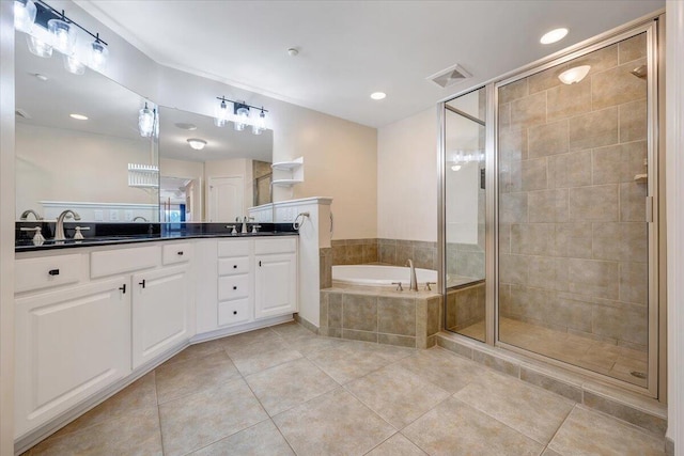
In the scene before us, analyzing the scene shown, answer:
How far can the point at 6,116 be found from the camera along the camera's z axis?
101 cm

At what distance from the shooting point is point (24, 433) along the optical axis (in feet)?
3.72

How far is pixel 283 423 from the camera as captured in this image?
1.36 m

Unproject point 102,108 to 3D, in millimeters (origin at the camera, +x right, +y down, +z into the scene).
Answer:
(-1817, -907, 2055)

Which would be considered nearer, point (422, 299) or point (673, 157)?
point (673, 157)

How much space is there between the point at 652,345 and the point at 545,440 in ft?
2.63

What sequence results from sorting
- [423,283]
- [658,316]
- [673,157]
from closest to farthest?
[673,157] → [658,316] → [423,283]

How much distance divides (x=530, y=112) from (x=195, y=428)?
345 centimetres

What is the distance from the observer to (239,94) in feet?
9.61

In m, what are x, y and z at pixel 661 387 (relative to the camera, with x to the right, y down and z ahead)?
(1.61, 0.80, 1.37)

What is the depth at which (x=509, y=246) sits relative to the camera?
265 cm

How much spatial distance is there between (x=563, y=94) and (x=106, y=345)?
12.4 ft

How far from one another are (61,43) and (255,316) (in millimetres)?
2340

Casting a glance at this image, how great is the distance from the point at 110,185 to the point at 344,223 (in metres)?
2.42

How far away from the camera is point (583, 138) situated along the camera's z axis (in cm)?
228

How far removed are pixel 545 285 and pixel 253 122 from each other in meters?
3.38

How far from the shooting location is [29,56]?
65.4 inches

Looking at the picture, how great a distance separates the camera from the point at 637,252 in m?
2.03

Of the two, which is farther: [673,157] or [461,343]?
[461,343]

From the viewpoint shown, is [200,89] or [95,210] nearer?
[95,210]

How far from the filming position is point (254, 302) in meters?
2.45

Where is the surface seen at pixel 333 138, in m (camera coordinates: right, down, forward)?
(-0.11, -1.19, 3.58)

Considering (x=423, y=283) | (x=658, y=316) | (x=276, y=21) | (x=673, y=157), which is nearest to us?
(x=673, y=157)
